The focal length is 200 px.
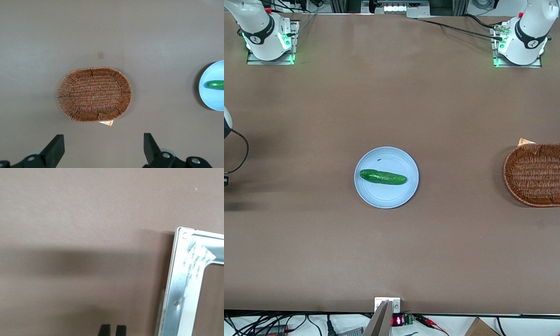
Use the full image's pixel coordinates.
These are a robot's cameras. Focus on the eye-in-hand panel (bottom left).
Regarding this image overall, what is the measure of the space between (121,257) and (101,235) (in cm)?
3.4

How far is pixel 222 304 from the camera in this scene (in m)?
0.267

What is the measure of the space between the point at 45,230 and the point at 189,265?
160mm

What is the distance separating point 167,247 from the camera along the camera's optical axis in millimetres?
246

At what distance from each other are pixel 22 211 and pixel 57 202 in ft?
0.115

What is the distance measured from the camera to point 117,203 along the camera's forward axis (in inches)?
9.06

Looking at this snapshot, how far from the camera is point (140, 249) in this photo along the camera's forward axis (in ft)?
0.785

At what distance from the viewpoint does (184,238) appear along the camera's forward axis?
211mm

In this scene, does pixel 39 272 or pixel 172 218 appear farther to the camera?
pixel 172 218

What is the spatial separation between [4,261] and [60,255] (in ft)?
0.181

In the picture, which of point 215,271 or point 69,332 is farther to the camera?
point 215,271

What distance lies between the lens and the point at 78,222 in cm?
22.4

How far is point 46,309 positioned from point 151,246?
0.141m

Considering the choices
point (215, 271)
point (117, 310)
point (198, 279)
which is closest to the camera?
point (198, 279)

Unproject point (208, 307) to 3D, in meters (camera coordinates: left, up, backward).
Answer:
(-0.135, -0.077, -0.264)

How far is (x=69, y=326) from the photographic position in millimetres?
230

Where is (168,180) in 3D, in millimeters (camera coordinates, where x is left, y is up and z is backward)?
(-68, 86, -239)

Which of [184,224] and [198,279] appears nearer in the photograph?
[198,279]

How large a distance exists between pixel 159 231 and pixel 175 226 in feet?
0.074

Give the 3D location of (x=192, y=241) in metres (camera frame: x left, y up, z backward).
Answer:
(-0.088, 0.011, -0.212)

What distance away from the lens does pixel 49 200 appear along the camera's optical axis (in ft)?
0.712

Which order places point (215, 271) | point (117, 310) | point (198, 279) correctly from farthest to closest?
point (215, 271)
point (117, 310)
point (198, 279)

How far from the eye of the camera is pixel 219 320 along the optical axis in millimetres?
268
